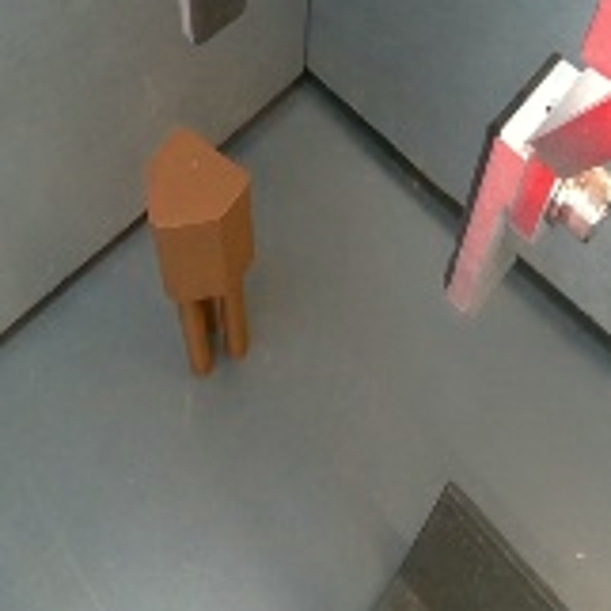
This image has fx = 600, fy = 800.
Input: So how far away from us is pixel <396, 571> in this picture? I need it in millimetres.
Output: 277 millimetres.
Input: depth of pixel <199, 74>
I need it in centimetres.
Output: 36.1 centimetres.
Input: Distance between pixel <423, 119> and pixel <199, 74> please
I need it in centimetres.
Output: 14.0 centimetres.
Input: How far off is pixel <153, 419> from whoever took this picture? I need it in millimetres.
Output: 305 millimetres.
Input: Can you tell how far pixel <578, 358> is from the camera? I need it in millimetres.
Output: 323 millimetres.
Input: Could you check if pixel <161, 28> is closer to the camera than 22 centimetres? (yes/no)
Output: No.
